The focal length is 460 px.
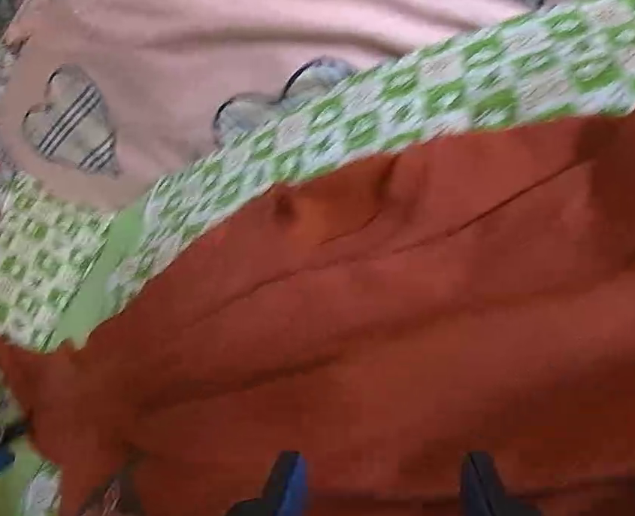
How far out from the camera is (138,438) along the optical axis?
0.980ft

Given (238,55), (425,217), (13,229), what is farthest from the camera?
(13,229)

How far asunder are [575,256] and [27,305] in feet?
2.413

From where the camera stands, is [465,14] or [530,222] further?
[465,14]

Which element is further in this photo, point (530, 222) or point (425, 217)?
point (425, 217)

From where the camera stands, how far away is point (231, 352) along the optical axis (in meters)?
0.302

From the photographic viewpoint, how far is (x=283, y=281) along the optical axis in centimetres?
32.6

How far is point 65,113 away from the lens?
603mm

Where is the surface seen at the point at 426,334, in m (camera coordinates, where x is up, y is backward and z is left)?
(-0.036, -0.214, -0.052)

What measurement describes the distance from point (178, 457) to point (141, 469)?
0.131ft

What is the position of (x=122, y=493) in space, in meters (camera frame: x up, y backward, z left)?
(-0.155, -0.273, 0.142)

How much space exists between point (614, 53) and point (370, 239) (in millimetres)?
229

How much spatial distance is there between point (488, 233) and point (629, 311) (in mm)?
103

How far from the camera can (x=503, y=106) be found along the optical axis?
31.1cm

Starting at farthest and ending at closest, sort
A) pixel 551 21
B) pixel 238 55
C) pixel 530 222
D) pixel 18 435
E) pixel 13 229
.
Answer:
pixel 13 229
pixel 238 55
pixel 18 435
pixel 551 21
pixel 530 222

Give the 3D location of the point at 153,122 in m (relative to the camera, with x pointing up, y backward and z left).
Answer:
(0.185, -0.572, 0.218)

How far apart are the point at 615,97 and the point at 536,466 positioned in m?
0.237

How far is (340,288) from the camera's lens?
289 millimetres

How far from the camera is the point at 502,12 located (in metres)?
0.385

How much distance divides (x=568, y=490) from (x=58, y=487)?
0.439 metres

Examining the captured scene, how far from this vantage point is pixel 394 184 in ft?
0.967

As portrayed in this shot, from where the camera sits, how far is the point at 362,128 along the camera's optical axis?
40.4cm

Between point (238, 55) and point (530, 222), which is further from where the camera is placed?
point (238, 55)
